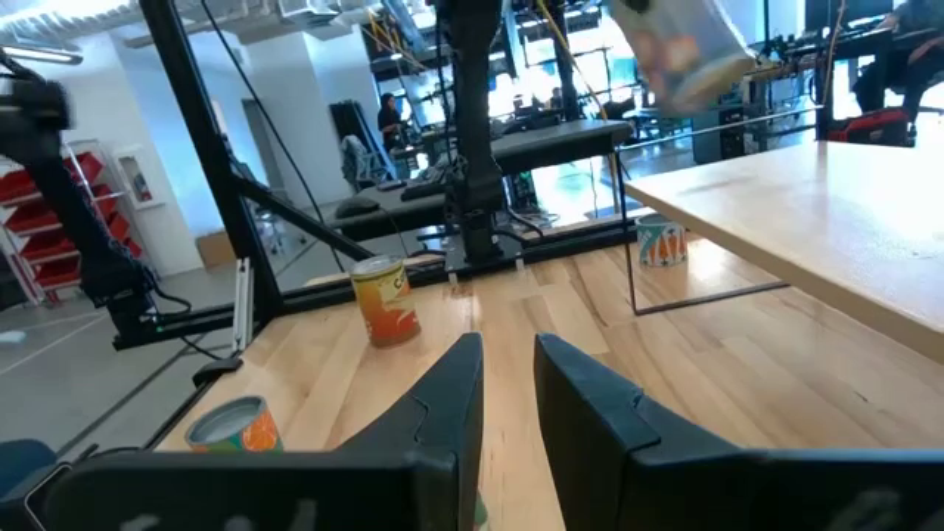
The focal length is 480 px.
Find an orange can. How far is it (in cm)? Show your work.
Position in the image: (387, 301)
Edge pixels: (360, 307), (411, 294)
Size in pixels = √((411 − 360)² + (307 − 294)²) = 53 px
Actual size ≈ 6.1 cm
Depth = focal length × actual size / size in pixels = 480 × 6.1 / 53 = 55.2 cm
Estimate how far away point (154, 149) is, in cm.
433.7
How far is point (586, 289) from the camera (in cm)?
61.9
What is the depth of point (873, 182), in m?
0.312
